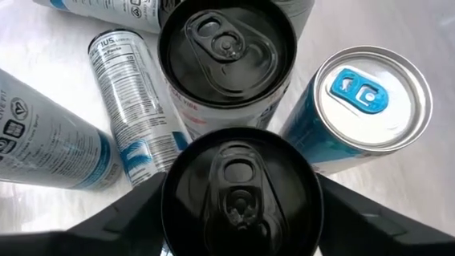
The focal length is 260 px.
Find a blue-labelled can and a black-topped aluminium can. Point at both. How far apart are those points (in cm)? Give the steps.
Blue-labelled can: pixel (359, 116), depth ≈ 11.6 cm
Black-topped aluminium can: pixel (228, 44), depth ≈ 10.3 cm
Offset in the image plane ≈ 6.6 cm
Depth offset = 11.6 − 10.3 = 1.3 cm
Total distance = √(offset in the image plane² + depth offset²) = √(6.6² + 1.3²) = 6.7 cm
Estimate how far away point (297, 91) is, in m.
0.26
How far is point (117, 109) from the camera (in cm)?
20.7
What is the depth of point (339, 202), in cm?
7.7
